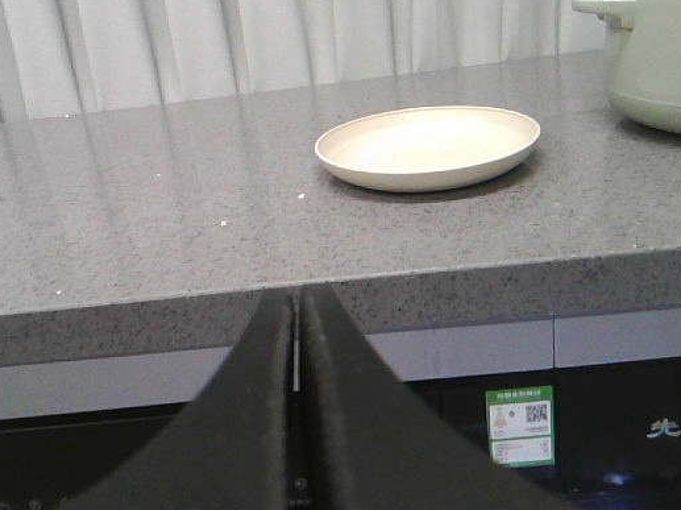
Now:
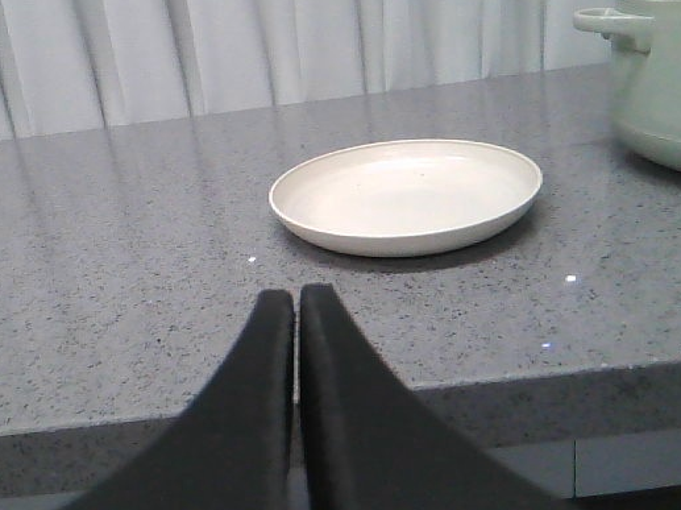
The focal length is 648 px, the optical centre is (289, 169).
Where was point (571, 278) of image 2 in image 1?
[556, 204]
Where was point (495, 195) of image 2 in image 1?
[503, 148]
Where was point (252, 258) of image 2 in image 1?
[301, 195]
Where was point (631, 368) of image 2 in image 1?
[593, 258]
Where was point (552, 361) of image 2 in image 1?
[534, 254]
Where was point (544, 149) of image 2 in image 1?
[549, 116]
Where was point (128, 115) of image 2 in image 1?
[183, 93]
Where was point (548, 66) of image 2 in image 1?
[561, 51]
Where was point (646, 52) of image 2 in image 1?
[630, 28]
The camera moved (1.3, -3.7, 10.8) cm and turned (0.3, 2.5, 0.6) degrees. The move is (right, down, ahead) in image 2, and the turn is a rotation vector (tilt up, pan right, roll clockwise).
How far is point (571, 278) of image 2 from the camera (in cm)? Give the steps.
Same point in image 1: (556, 204)
Lens distortion: small
Corrected for the turn = (556, 204) rotated by (-0.3, -2.5, -0.6) degrees = (524, 204)
Disparity in y = 204 − 278 = -74 px
Pixels from centre = 204 − 169 = 35 px
Depth = (focal length × move down − pixels from centre × move ahead) ÷ disparity = (648 × (-3.7) − 35 × 10.8) ÷ (-74) = (-2397.6 − 378) ÷ (-74) = -2775.6 ÷ (-74) = 37.5 cm
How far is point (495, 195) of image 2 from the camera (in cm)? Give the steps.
Same point in image 1: (503, 148)
Lens distortion: small
Corrected for the turn = (503, 148) rotated by (-0.3, -2.5, -0.6) degrees = (472, 150)
Disparity in y = 150 − 195 = -45 px
Pixels from centre = 150 − 169 = -19 px
Depth = (focal length × move down − pixels from centre × move ahead) ÷ disparity = (648 × (-3.7) − (-19) × 10.8) ÷ (-45) = (-2397.6 − (-205.2)) ÷ (-45) = -2192.4 ÷ (-45) = 48.7 cm
